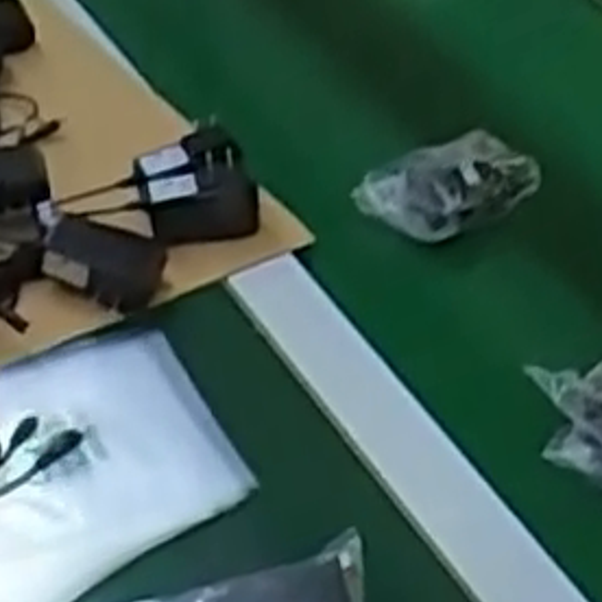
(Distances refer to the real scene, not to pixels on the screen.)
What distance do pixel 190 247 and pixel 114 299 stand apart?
0.069 m

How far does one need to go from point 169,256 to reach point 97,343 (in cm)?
8.1

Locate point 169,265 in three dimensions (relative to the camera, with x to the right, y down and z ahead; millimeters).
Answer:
(-84, -23, 910)

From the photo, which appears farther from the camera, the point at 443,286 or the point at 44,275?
the point at 443,286

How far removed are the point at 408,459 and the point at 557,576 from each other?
0.116 m

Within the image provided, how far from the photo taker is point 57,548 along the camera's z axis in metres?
0.734

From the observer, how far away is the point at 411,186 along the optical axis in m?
0.958

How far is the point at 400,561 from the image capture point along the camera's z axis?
71.4cm

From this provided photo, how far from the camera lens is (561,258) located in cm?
102.6

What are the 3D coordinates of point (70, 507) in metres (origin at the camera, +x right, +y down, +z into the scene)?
(-0.124, 0.111, 0.755)

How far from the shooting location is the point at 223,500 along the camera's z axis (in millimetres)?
767

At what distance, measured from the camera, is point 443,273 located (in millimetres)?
992

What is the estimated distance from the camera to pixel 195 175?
0.927 meters

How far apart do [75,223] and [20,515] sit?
0.233 metres

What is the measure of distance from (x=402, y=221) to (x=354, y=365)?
128 mm

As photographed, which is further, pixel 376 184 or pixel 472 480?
pixel 376 184

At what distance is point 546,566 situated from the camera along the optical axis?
768 mm

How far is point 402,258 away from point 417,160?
0.069 m

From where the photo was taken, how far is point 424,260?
994 mm

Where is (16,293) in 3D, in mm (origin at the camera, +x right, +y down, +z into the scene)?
(-178, -5, 888)
